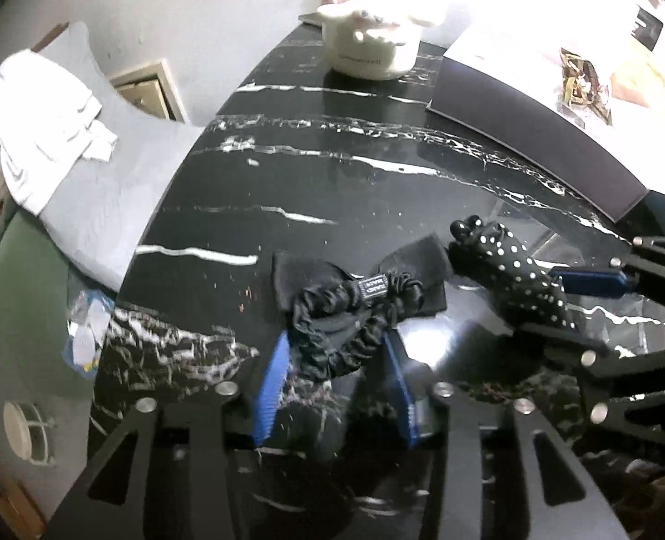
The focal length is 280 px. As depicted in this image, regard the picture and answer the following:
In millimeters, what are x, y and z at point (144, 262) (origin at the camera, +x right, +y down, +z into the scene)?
(-133, -4, 169)

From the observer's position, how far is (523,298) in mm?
130

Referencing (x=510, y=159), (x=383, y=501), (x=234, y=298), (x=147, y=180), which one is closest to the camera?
(x=383, y=501)

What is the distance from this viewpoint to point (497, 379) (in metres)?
0.136

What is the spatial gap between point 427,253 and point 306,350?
3.42 inches

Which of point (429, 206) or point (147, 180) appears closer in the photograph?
point (429, 206)

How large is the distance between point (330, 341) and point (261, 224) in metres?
0.090

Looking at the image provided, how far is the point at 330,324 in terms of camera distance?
142mm

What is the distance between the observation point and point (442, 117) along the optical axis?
9.19 inches

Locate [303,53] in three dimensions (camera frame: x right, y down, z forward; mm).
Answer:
(-41, -292, 300)

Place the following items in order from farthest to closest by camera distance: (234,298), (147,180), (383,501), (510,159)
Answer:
(147,180) > (510,159) > (234,298) > (383,501)

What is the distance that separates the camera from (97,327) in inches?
26.32

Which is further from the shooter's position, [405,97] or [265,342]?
[405,97]

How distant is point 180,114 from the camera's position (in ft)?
2.528

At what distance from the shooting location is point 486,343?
14.6 cm

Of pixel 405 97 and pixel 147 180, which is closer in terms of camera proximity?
pixel 405 97

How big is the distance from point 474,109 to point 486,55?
24.2 cm

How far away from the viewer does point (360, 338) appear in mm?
138

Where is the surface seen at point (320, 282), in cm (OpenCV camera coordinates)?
(-0.7, 0.7, 15.7)

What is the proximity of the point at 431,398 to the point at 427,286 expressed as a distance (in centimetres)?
8.7

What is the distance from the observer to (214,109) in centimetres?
75.9

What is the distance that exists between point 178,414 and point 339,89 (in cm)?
29.9

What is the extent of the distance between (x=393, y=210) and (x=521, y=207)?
114 mm
